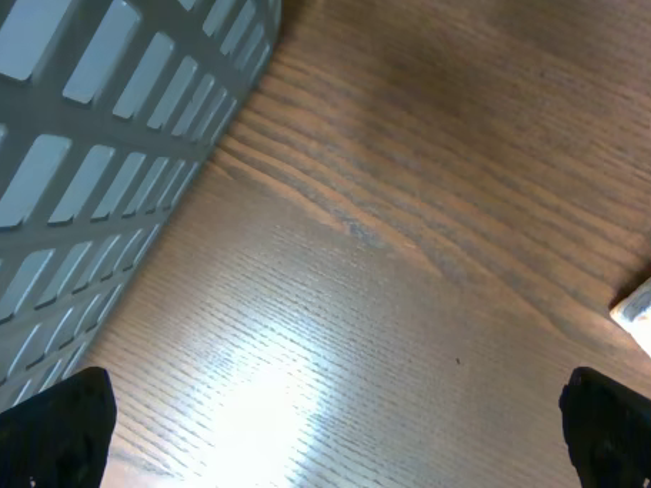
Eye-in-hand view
**Distance, please: fingertips to the grey basket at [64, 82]. A rough figure will do.**
89 millimeters.

